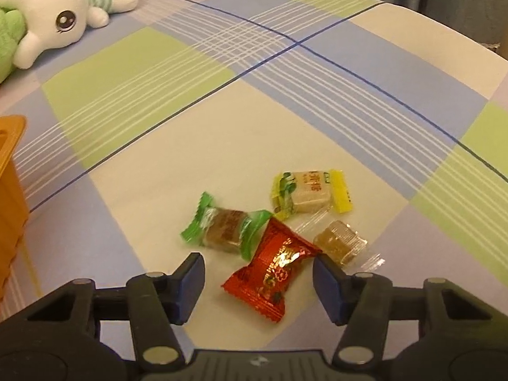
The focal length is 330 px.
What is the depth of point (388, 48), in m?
0.288
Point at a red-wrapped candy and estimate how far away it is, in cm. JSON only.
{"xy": [261, 284], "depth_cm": 15.1}
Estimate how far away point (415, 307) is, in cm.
8.7
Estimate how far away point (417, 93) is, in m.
0.247
